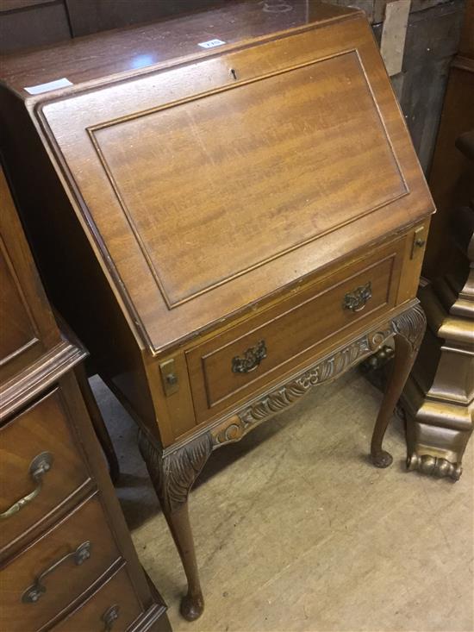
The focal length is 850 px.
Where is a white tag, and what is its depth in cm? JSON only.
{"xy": [48, 86], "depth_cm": 119.0}
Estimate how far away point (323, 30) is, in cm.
136.0
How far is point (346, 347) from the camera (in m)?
1.488
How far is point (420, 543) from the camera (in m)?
1.755
